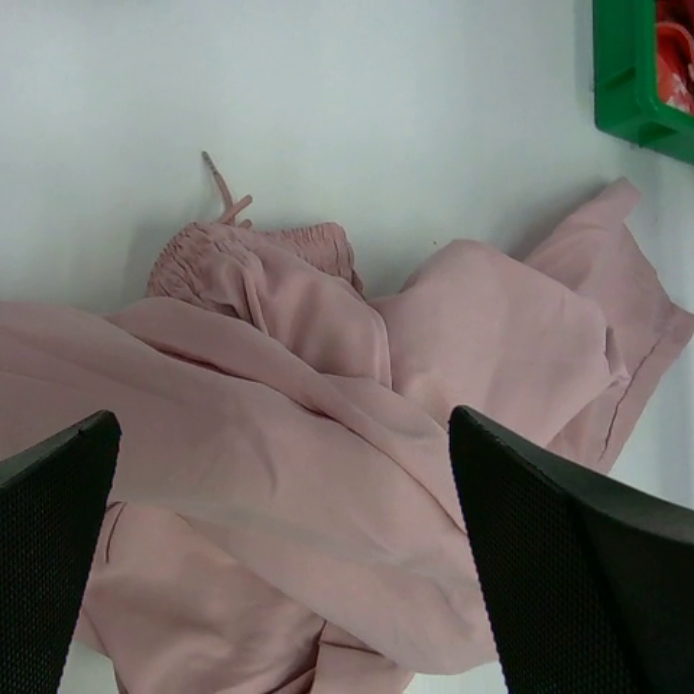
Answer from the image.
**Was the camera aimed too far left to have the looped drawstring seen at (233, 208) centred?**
no

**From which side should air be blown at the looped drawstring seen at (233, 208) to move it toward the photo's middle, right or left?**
left

